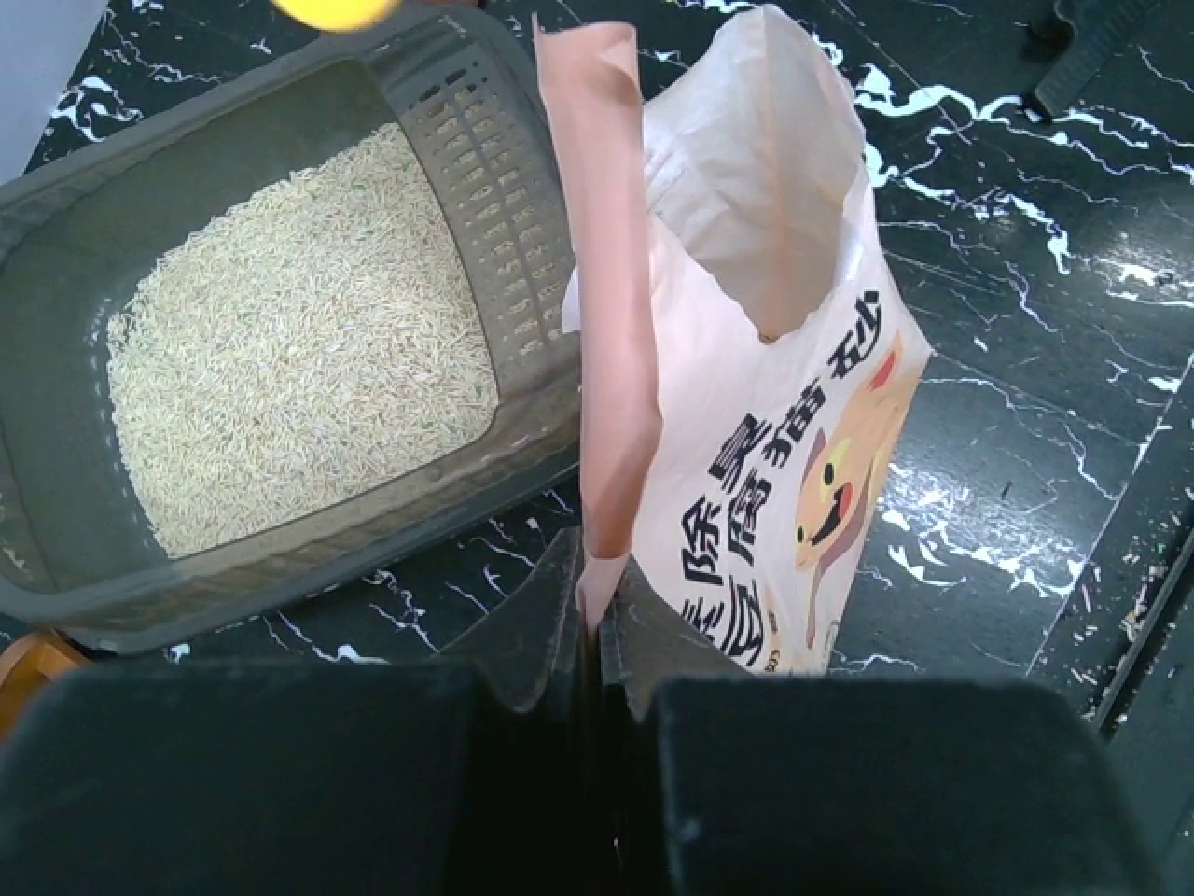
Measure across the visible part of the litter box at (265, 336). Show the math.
Physical size ≈ 25.3 cm
Edges: (176, 109), (359, 574)
Size in pixels = sqrt((359 - 176)^2 + (574 - 109)^2) = 500 px
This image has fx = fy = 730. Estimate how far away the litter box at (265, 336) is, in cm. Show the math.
Depth = focal length * physical size / size in pixels = 730 * 25.3 / 500 = 36.9 cm
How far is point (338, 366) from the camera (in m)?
0.41
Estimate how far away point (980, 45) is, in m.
0.38
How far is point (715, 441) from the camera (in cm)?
17.1
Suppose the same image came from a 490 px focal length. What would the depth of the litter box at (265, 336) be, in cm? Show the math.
Depth = focal length * physical size / size in pixels = 490 * 25.3 / 500 = 24.8 cm
